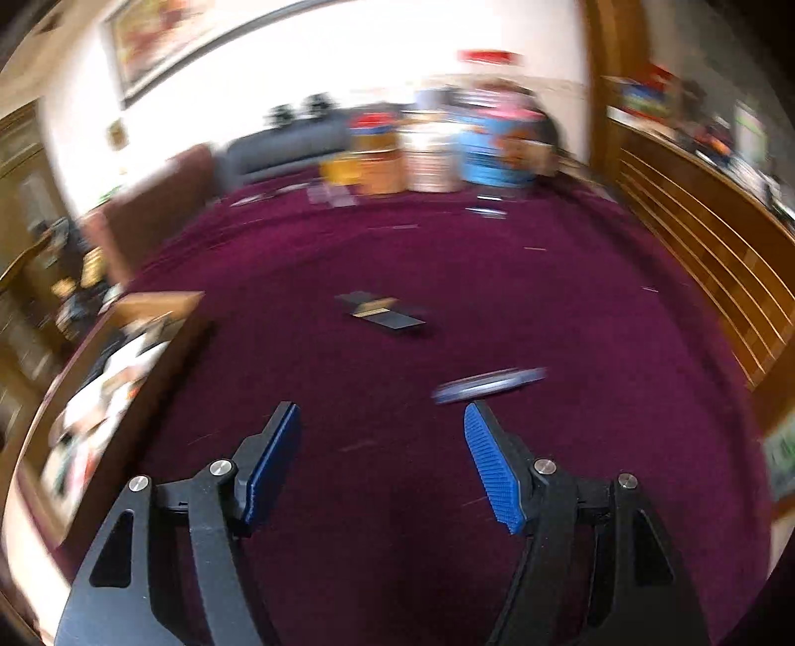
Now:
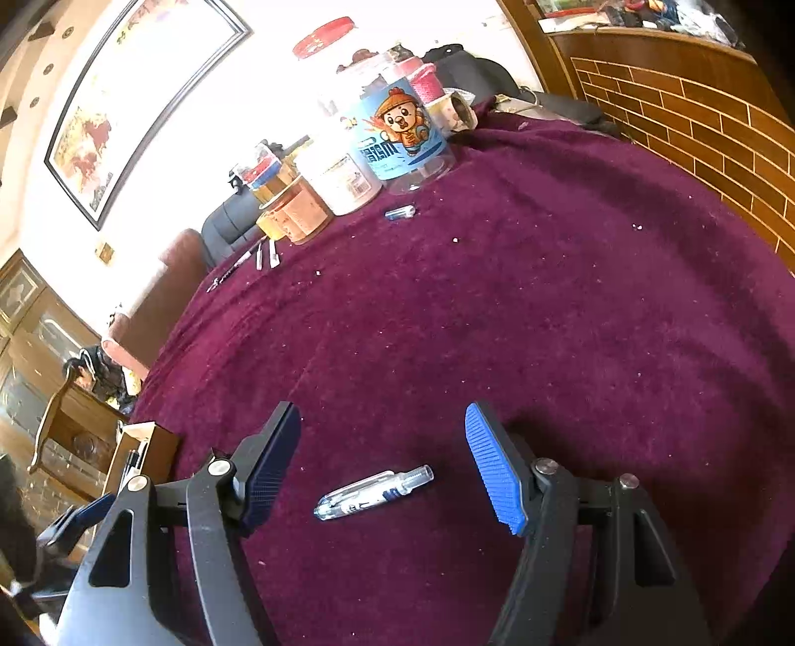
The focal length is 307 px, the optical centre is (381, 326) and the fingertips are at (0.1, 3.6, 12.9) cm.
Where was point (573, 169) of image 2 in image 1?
[619, 240]
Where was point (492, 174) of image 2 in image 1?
[562, 218]
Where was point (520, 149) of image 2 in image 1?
[586, 210]
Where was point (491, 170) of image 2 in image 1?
[561, 215]
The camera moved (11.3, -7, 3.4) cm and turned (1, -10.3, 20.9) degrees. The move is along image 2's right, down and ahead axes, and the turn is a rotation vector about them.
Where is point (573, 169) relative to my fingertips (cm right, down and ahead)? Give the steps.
Same point in image 1: (619, 240)
Lens distortion: too large to triangulate
Estimated depth ≈ 18.4 cm
Right of the camera ≈ 15.2 cm
Down from the camera ≈ -12.5 cm
From the fingertips = (right, down, depth) − fingertips = (15.2, -12.5, 18.4) − (0.1, 3.6, 12.9) = (15.1, -16.1, 5.5) cm
Between the fingers? no
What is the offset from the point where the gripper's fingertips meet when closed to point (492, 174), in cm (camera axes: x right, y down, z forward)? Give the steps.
Same point in image 1: (562, 218)
Lens distortion: too large to triangulate
Estimated depth ≈ 25.4 cm
Right of the camera ≈ 10.6 cm
Down from the camera ≈ -14.6 cm
From the fingertips = (right, down, depth) − fingertips = (10.6, -14.6, 25.4) − (0.1, 3.6, 12.9) = (10.5, -18.2, 12.5) cm
Between the fingers? no
